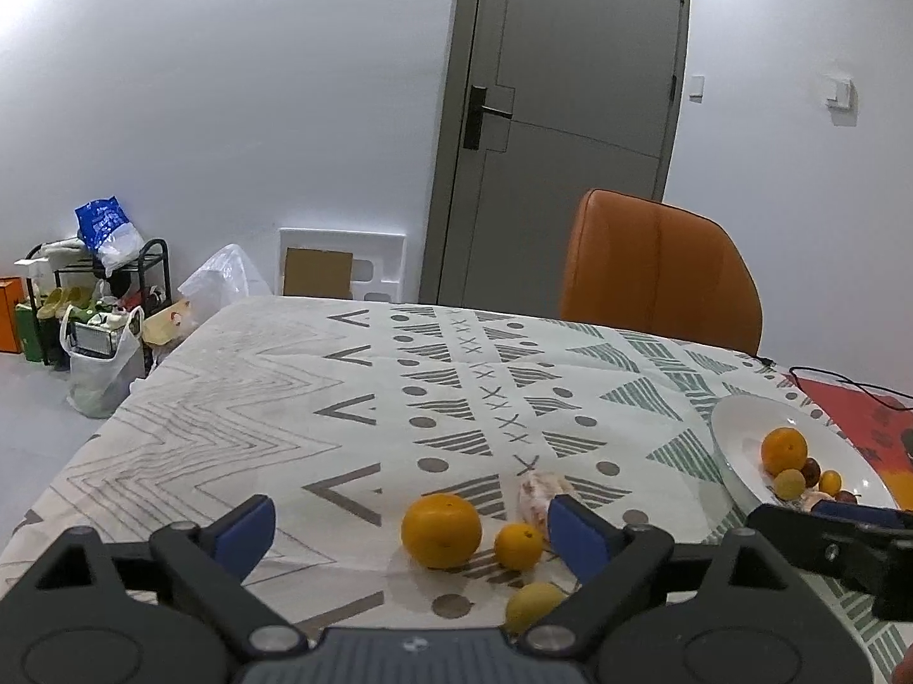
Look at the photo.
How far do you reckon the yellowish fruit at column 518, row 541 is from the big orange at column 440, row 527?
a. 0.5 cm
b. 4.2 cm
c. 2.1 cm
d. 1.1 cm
b. 4.2 cm
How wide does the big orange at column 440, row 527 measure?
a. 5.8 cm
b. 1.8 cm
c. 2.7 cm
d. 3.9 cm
d. 3.9 cm
